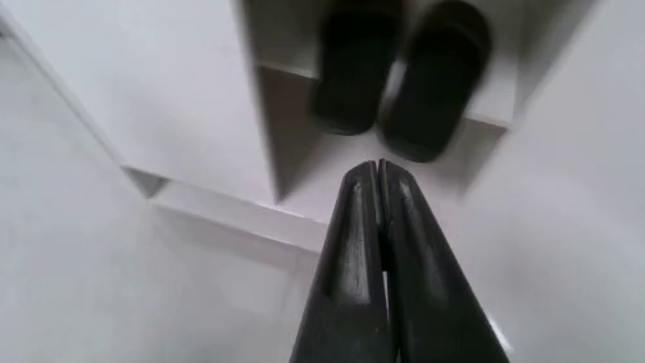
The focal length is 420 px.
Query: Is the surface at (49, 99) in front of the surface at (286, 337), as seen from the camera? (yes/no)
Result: no
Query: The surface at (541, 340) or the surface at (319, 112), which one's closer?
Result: the surface at (319, 112)
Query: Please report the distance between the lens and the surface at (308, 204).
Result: 65.8 cm
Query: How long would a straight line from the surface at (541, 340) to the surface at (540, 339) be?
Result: 0.3 cm
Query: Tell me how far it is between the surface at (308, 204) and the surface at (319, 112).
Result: 22.8 cm
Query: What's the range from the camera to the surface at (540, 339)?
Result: 65.8 cm
